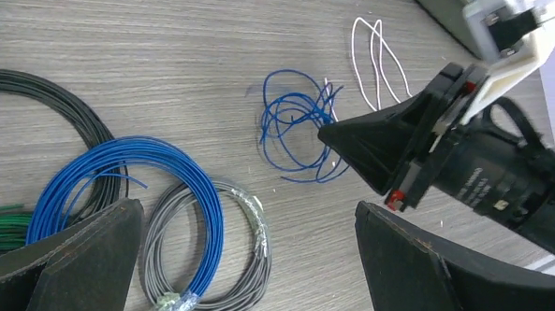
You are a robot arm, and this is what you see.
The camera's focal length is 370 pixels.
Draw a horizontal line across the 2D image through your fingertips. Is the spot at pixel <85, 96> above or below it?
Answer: Above.
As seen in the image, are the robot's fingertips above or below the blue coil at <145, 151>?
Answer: Below.
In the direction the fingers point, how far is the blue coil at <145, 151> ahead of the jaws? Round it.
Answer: 10 centimetres.
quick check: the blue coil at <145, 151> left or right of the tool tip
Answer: Left.
